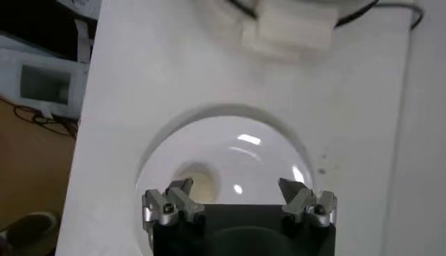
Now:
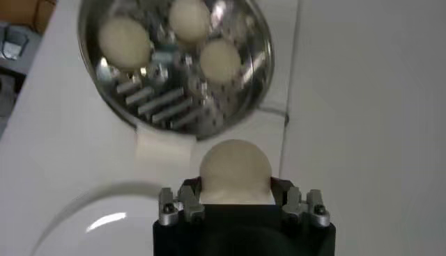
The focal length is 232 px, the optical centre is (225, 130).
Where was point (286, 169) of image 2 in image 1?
[414, 85]
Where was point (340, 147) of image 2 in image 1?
out of view
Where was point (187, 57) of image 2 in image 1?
out of view
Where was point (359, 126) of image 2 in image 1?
out of view
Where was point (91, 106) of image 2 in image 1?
[175, 15]
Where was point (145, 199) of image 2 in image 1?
[247, 120]
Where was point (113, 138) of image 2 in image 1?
[202, 52]
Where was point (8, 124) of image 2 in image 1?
[96, 42]
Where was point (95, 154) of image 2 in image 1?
[186, 71]
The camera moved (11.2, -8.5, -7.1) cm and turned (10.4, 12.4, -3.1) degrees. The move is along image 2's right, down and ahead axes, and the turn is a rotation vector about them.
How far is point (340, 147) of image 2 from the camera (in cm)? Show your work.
In image 1: out of view, so can't triangulate
Depth by eye ≈ 68.1 cm
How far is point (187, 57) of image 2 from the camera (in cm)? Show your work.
In image 1: out of view, so can't triangulate
Depth by eye ≈ 41.1 cm
